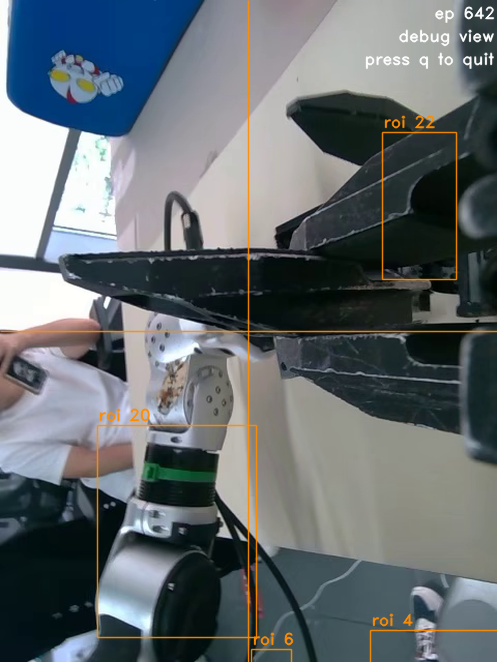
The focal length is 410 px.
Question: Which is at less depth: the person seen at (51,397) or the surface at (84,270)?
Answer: the surface at (84,270)

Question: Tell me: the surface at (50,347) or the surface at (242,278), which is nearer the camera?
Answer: the surface at (242,278)

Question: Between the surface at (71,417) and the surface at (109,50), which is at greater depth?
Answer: the surface at (71,417)

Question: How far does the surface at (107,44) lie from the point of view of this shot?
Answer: 53.2 cm

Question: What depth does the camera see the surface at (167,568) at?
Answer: 24.1 cm

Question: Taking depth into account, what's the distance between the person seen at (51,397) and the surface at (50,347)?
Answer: 14.9 cm

